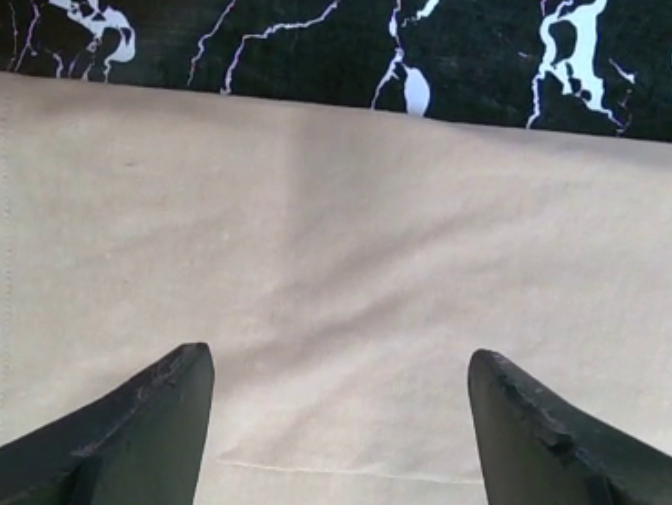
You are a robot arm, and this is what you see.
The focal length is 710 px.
So how far is pixel (534, 159) from pixel (234, 431), in cm? Digits only.
14.1
how far away is pixel (88, 383) from the camera in this shot
Give it in cm. Digits only.
24.9
the depth at pixel (234, 431), in cm? Digits only.
25.2
From the camera, how far is pixel (33, 192), in cm? Digits only.
24.0
How far does pixel (534, 159) lie from the point of view of this shot, in cm? Digits only.
24.2
From the camera's point of view, is pixel (634, 272) more than 10 cm away?
yes
Straight-line distance, pixel (88, 383) to pixel (33, 192), in cm? Digits only.
6.8
